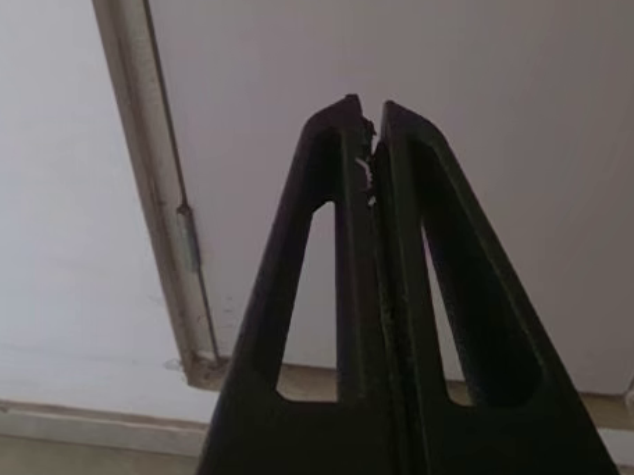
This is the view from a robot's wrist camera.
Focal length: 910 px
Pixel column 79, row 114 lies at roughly 76.9 centimetres from the camera.
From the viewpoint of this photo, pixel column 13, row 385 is 116.9 centimetres away.
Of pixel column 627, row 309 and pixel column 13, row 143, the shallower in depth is pixel column 13, row 143.
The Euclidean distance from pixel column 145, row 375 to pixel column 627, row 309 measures 55.9 centimetres.
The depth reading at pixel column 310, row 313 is 101.1 centimetres.
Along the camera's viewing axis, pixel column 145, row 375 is 110.9 centimetres out.
